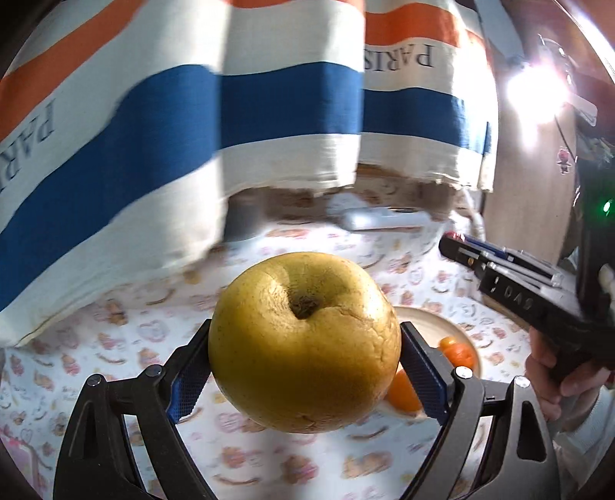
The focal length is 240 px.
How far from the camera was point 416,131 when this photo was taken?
23.6cm

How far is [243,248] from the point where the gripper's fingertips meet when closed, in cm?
13.2

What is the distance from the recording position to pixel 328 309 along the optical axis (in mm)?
79

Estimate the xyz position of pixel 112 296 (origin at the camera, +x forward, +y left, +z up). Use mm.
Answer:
(190, 211, -43)

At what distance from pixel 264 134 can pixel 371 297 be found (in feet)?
0.536

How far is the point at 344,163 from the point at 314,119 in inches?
1.78

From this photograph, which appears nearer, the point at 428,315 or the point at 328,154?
the point at 328,154

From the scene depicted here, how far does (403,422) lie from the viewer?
0.183m

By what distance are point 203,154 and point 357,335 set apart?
0.386 feet

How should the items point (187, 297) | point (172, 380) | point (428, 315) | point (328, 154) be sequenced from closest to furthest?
point (172, 380)
point (328, 154)
point (187, 297)
point (428, 315)

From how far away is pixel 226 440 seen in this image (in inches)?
6.37

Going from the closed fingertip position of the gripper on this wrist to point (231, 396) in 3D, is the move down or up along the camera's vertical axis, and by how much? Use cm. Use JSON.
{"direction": "down", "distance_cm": 1.9}

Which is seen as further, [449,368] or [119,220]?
[119,220]

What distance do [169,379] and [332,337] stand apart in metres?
0.058

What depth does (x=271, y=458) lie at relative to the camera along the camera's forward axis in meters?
0.150

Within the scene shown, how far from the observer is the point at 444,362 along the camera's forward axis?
70 mm

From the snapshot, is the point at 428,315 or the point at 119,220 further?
the point at 428,315

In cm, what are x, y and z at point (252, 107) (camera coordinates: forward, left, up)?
(16.4, 4.4, 12.3)

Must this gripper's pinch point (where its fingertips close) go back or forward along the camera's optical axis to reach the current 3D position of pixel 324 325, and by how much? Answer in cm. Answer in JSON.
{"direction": "back", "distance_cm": 5.7}

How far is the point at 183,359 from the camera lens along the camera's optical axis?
7.5cm

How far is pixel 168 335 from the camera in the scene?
0.771 ft

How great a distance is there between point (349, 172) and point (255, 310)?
162 mm

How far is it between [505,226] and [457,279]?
0.509 ft

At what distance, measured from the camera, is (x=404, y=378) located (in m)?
0.187

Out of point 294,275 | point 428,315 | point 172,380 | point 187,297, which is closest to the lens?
point 172,380

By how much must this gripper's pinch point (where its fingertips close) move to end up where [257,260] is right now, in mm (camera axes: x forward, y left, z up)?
(113, 51, 31)

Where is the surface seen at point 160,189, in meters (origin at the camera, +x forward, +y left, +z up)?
(0.100, 0.074, 0.034)
